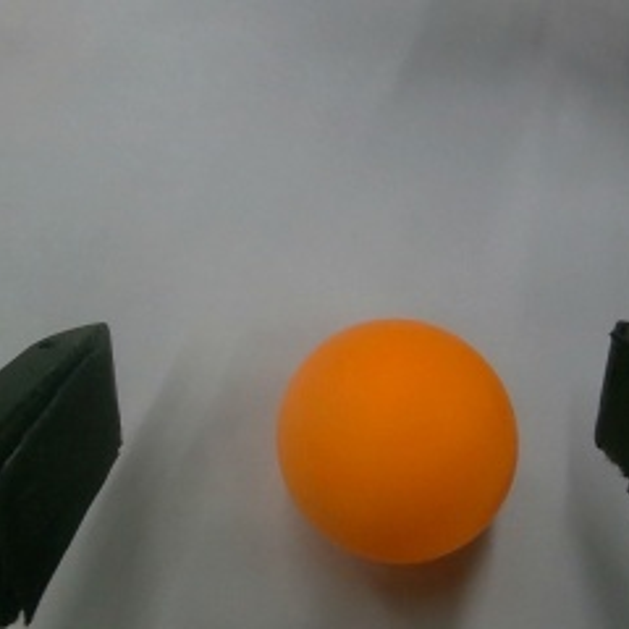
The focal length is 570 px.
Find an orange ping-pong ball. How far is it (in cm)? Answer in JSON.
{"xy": [397, 438], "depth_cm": 8.3}
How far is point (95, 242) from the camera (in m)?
0.141
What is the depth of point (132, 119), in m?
0.168
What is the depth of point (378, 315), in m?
0.139
